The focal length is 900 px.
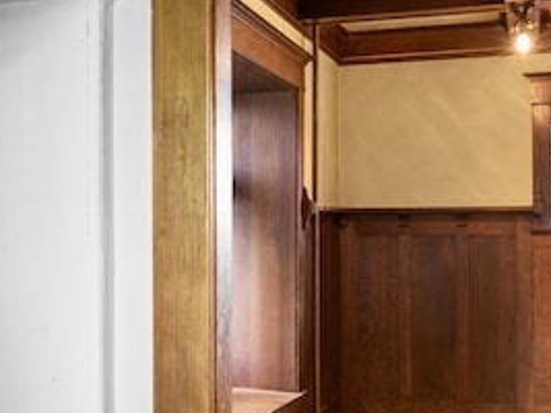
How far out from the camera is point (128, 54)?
1.76 meters

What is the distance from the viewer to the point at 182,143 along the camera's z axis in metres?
1.69

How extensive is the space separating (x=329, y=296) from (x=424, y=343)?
2.24ft

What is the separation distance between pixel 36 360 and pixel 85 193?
0.35 metres

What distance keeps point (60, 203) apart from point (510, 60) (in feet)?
14.6

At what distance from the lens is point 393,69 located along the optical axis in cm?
587

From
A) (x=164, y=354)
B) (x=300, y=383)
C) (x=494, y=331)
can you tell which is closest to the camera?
(x=164, y=354)

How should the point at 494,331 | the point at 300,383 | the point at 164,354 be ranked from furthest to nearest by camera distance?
the point at 494,331, the point at 300,383, the point at 164,354

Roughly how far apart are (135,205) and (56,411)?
44cm

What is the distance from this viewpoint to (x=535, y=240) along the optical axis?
5.66 meters

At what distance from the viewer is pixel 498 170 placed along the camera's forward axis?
5.72 meters

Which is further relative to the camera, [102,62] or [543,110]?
[543,110]

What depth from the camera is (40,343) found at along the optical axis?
176 cm

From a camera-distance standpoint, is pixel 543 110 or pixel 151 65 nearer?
pixel 151 65

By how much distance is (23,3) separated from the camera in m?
1.78

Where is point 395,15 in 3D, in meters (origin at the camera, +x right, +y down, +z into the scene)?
(0.60, -0.98, 4.85)

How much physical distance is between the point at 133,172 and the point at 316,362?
350cm

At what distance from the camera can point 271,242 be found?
4820 millimetres

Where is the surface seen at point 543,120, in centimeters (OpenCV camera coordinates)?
(157, -50, 566)

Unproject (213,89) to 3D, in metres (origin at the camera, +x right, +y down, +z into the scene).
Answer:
(-0.12, -0.22, 1.69)

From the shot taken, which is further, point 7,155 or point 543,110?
point 543,110

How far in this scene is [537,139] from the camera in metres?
5.66

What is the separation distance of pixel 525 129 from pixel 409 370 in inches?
64.1
